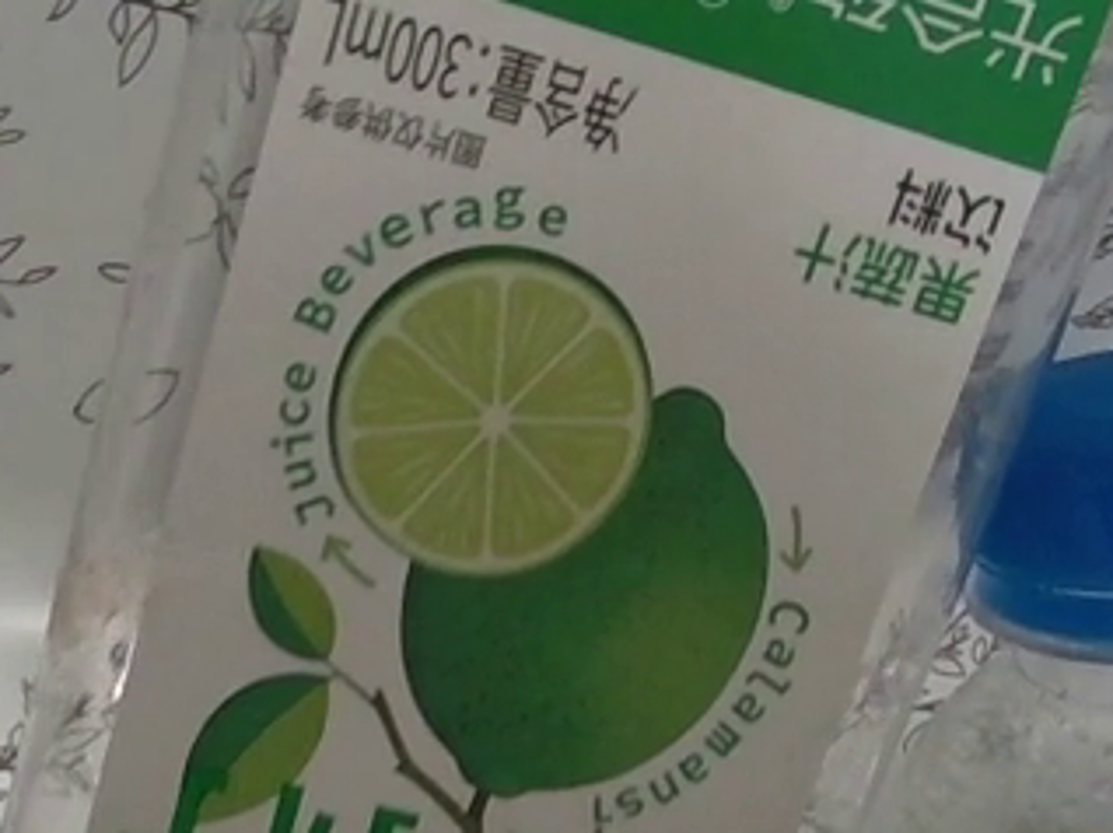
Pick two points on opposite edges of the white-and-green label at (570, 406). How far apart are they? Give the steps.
Actual size ~ 5.1 cm
Endpoints: (223, 308), (914, 503)
Size in the image = sqrt((914 - 223)**2 + (503 - 308)**2) = 718 px
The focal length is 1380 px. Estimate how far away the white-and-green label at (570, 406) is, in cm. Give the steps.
Depth = focal length * actual size / size in the image = 1380 * 5.1 / 718 = 9.8 cm
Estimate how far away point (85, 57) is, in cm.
12.5
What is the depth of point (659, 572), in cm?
9.8
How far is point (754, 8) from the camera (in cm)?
8.9
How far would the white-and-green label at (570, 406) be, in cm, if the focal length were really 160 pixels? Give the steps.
Depth = focal length * actual size / size in the image = 160 * 5.1 / 718 = 1.1 cm
